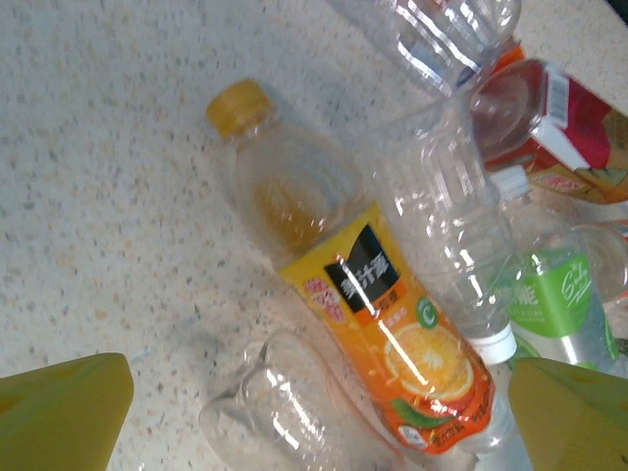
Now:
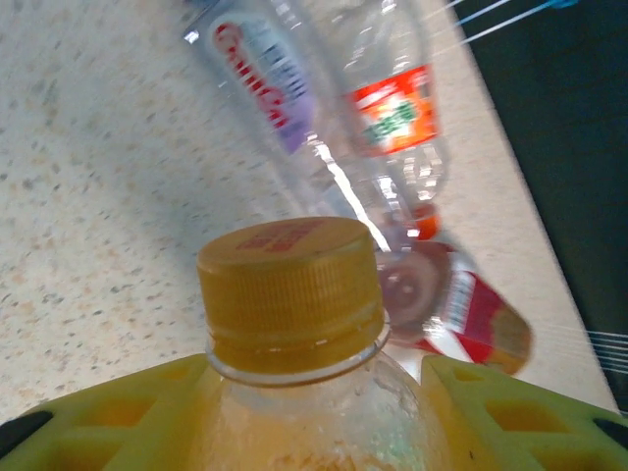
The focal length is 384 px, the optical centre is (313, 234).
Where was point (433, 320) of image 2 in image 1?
[534, 121]
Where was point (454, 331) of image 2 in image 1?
[557, 124]
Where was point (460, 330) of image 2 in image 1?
[563, 123]
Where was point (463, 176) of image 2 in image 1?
[547, 27]
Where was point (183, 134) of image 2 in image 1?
[291, 20]
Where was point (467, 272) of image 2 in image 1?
[560, 73]
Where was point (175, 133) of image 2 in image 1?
[286, 20]
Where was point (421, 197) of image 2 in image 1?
[500, 28]
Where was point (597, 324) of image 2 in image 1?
out of view
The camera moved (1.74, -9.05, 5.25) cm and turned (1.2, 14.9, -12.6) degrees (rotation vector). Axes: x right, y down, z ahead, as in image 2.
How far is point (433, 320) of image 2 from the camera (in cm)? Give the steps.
Match in image 1: (534, 121)
Lens distortion: small
Without the rotation = (534, 121) rotated by (-1.2, -14.9, 12.6) degrees = (432, 176)
Disparity in y = 176 - 320 = -144 px
Pixels from centre = 176 - 234 = -58 px
Depth = (focal length * move down - pixels from centre * move ahead) / disparity = (384 * (-9.05) - (-58) * 5.25) / (-144) = (-3475.2 - (-304.5)) / (-144) = -3170.7 / (-144) = 22.0 cm
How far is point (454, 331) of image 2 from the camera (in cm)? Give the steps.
Match in image 1: (557, 124)
Lens distortion: small
Without the rotation = (557, 124) rotated by (-1.2, -14.9, 12.6) degrees = (449, 184)
Disparity in y = 184 - 331 = -147 px
Pixels from centre = 184 - 234 = -50 px
Depth = (focal length * move down - pixels from centre * move ahead) / disparity = (384 * (-9.05) - (-50) * 5.25) / (-147) = (-3475.2 - (-262.5)) / (-147) = -3212.7 / (-147) = 21.9 cm
